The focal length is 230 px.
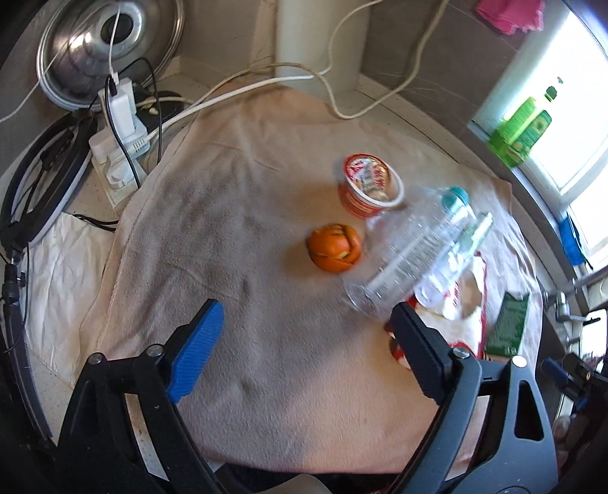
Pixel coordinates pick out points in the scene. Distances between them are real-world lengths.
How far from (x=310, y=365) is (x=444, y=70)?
0.569 meters

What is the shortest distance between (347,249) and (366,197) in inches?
2.44

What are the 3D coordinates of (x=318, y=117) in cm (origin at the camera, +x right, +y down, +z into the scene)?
(2.1, -19.8, 33.8)

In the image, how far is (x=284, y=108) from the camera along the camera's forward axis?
0.319m

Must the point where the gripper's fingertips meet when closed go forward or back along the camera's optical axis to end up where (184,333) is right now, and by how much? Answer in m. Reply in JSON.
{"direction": "back", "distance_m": 0.050}

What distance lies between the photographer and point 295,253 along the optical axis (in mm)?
224

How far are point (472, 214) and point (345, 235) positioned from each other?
0.197 m

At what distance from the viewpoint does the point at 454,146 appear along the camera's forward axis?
0.427m

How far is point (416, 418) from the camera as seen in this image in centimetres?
15.8

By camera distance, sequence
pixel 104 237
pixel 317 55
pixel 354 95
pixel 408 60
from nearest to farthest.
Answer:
pixel 104 237
pixel 317 55
pixel 408 60
pixel 354 95

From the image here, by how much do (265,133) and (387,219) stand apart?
0.649ft

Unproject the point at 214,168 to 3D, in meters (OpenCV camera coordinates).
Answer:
(-0.105, -0.085, 0.248)

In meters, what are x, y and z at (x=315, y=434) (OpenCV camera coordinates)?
(0.008, 0.159, 0.145)

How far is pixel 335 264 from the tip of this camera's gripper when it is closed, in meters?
0.083

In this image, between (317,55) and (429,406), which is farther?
(317,55)

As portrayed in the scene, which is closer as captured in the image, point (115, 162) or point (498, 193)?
point (115, 162)

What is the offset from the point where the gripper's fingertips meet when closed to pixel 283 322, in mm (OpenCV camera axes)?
(-18, 33, 59)

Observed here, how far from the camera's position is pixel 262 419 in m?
0.144

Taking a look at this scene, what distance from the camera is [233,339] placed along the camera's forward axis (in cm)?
17.2

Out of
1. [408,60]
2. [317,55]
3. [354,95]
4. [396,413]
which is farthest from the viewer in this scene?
[354,95]

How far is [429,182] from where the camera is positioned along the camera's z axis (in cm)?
33.9

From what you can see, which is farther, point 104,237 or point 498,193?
point 498,193

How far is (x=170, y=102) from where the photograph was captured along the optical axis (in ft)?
0.959

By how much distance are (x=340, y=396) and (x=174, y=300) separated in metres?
0.163

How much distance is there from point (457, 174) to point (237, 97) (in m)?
0.423

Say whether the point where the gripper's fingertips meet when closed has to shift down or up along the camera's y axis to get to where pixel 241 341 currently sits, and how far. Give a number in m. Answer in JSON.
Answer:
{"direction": "down", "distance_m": 0.045}

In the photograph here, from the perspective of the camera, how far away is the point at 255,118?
0.307 m
